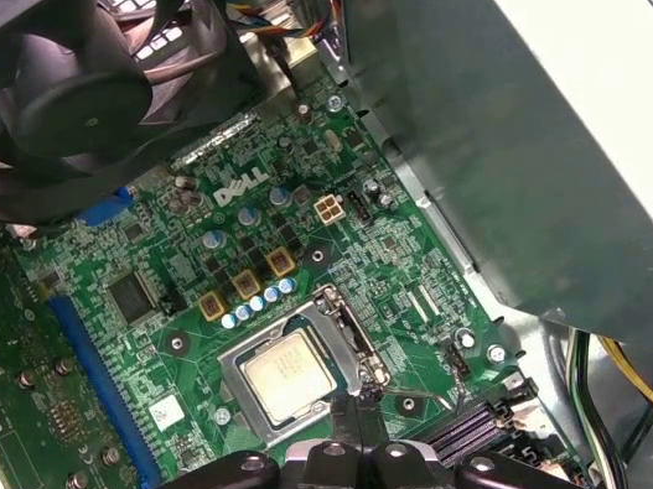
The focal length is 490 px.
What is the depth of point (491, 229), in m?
0.167
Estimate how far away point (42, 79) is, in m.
0.116
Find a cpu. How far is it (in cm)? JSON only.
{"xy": [289, 378], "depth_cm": 21.2}
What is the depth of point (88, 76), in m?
0.120
